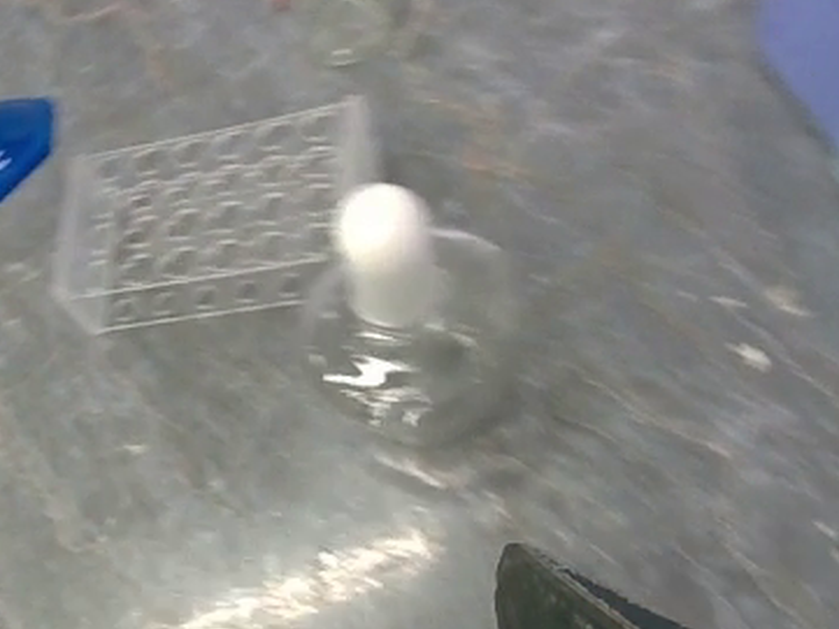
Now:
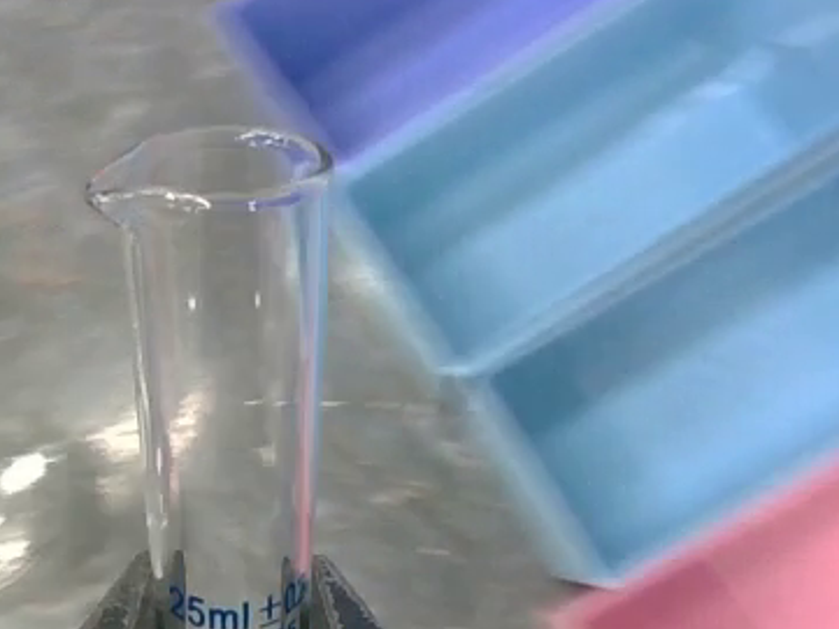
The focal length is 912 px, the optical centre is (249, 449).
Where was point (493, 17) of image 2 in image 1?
out of view
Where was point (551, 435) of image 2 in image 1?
out of view
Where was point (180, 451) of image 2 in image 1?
moved
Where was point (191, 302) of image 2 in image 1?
moved
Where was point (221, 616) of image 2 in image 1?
moved
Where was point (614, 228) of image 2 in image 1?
out of view
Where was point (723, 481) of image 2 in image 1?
out of view
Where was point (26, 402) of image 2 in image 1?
hidden
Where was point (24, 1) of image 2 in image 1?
out of view
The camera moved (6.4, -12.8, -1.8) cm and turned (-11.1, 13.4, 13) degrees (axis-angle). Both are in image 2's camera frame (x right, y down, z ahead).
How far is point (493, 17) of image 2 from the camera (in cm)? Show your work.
Match in image 1: out of view, so can't triangulate
Depth by eye ≈ 35.3 cm
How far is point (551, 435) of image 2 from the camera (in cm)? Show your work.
Match in image 1: out of view, so can't triangulate
Depth by eye ≈ 33.0 cm
